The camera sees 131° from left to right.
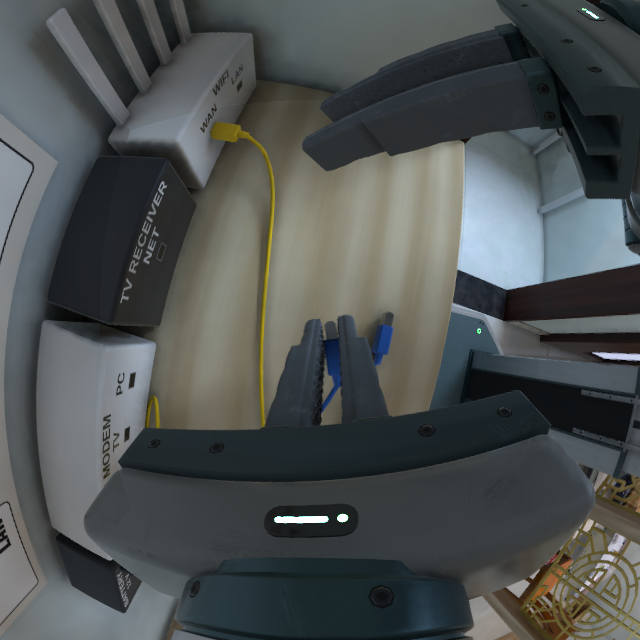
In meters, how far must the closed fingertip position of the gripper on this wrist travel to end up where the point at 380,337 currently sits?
0.07

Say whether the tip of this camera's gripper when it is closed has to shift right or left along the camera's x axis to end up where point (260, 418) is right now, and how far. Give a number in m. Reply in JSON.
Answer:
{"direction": "left", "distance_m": 0.065}

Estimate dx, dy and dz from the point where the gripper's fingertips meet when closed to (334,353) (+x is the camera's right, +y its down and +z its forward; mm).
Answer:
(2, 15, -7)

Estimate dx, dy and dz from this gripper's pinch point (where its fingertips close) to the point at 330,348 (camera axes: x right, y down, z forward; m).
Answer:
(-0.001, 0.011, -0.007)

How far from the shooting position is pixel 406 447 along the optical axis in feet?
0.20

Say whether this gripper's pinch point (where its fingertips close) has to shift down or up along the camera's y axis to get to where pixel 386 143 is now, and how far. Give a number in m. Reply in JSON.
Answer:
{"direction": "up", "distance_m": 0.092}

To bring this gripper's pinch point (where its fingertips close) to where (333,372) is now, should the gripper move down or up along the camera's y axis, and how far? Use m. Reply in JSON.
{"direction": "down", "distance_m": 0.029}

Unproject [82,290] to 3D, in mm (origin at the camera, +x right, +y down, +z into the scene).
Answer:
(-174, -22, 153)

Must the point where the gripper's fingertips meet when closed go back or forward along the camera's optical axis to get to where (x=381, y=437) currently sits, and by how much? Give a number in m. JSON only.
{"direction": "back", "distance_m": 0.140}

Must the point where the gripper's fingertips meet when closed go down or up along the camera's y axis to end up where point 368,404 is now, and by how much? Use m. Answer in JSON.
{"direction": "down", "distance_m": 0.022}

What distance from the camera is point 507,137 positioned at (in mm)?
1354

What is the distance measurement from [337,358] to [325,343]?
1.4 centimetres

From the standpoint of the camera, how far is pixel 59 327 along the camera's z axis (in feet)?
0.49

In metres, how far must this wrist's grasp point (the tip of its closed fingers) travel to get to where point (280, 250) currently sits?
0.10

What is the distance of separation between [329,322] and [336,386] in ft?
0.16

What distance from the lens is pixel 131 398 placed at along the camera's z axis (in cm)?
20.0

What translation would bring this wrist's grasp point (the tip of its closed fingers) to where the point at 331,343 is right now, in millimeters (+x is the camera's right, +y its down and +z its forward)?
(0, 8, -7)

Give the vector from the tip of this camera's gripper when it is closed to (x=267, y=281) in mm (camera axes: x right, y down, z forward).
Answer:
(-57, -45, 46)

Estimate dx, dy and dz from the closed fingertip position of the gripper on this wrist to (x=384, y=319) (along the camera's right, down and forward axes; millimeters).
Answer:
(51, -10, 48)
